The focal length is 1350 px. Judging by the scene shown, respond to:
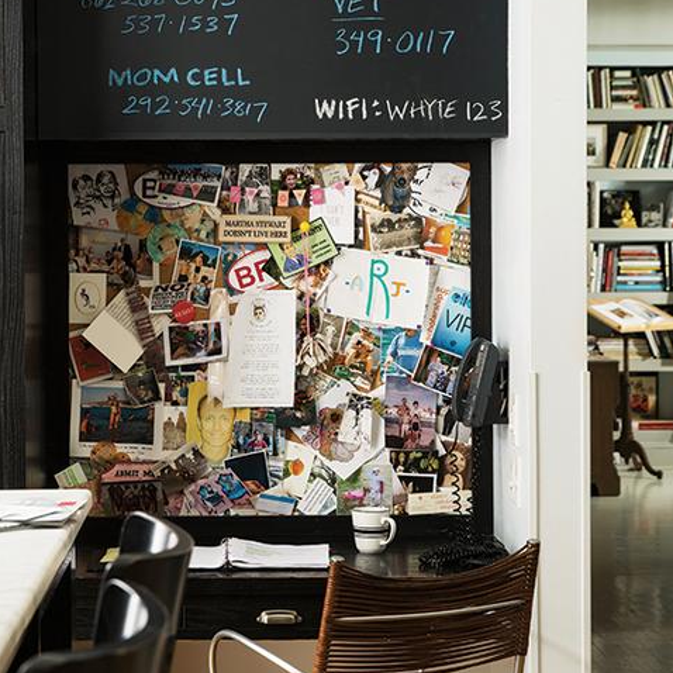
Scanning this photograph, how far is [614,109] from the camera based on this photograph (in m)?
9.65

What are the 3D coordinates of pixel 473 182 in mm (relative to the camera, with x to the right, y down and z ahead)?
(364, -410, 3593)

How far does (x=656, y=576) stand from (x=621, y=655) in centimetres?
135

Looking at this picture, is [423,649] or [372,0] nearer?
[423,649]

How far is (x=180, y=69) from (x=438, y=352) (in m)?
1.01

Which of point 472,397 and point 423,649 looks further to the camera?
point 472,397

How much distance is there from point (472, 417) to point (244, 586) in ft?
2.26

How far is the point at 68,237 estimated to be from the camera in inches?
140

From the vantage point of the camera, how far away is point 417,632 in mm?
2579

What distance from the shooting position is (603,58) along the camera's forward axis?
9800mm

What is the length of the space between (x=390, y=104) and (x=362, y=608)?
4.48ft

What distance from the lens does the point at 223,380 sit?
3.60 m

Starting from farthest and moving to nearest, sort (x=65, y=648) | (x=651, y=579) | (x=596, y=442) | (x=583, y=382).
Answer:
(x=596, y=442)
(x=651, y=579)
(x=583, y=382)
(x=65, y=648)

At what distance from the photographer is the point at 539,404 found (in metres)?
3.18

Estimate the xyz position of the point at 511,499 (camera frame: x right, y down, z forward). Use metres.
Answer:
(0.44, 0.41, 3.41)

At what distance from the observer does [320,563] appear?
3.29 m

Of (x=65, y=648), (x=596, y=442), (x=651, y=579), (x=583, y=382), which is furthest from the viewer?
(x=596, y=442)

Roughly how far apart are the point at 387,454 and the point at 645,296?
6.57m

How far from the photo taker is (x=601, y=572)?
645 cm

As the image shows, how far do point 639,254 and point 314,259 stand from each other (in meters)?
6.61

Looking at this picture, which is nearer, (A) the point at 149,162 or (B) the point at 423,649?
(B) the point at 423,649

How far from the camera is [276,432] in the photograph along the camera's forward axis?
3609mm

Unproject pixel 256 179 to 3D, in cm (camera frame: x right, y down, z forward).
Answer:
(-21, -42, 358)
